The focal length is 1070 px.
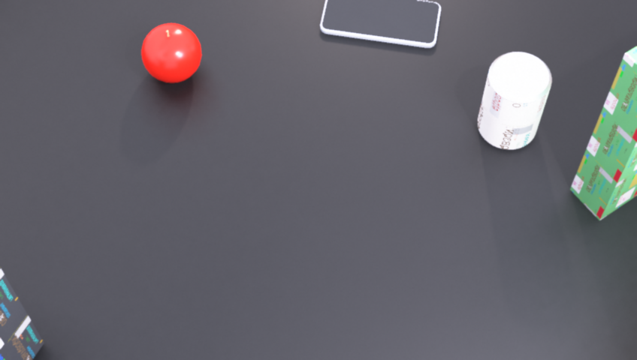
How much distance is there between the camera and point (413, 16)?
1433mm

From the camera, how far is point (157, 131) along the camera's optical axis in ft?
4.427

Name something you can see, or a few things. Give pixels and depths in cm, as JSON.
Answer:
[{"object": "can", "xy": [514, 100], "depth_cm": 124.4}]

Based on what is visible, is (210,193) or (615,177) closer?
(615,177)

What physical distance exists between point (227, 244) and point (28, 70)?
372 mm

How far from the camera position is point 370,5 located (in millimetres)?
1443

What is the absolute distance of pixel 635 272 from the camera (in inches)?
49.19

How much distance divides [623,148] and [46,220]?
2.204 feet

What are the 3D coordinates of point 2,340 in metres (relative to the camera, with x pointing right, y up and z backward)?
(-0.326, -0.166, -1.107)

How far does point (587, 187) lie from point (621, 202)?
1.99 inches

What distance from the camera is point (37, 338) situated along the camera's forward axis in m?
1.182

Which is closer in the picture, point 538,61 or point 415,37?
point 538,61

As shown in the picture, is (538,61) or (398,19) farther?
(398,19)

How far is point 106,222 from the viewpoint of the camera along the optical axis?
128.3cm

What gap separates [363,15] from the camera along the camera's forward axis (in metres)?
1.435

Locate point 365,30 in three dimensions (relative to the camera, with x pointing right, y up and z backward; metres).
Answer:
(0.062, 0.199, -1.422)

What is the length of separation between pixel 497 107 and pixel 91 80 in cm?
52.2

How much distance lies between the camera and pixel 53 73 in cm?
139.5
